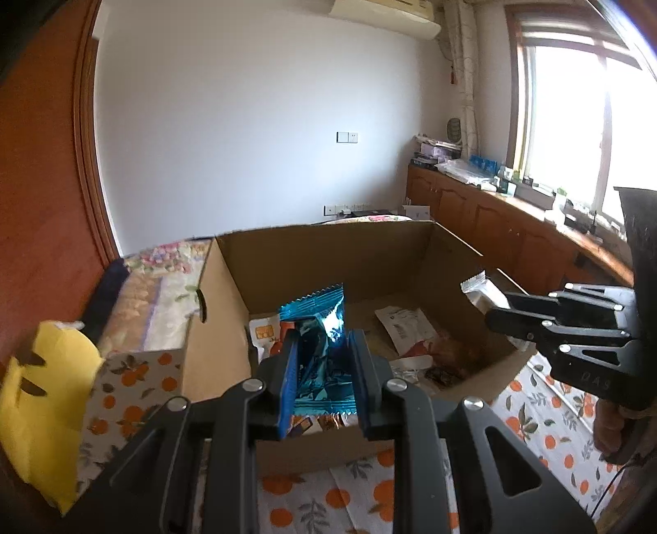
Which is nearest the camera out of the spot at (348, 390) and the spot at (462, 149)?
The spot at (348, 390)
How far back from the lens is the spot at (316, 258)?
About 0.322 metres
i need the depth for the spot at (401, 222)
About 0.327 metres
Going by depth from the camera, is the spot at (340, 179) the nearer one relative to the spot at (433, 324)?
No
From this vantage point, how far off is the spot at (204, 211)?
About 1.702 metres
